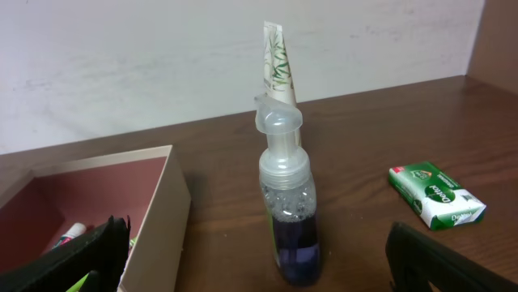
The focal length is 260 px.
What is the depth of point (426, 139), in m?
0.428
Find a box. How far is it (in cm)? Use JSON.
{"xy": [125, 183], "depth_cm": 35.1}
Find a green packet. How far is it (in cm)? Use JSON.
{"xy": [445, 205], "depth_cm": 27.3}
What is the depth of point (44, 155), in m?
0.568
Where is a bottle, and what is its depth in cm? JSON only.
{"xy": [285, 171], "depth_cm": 19.3}
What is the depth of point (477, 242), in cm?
26.2
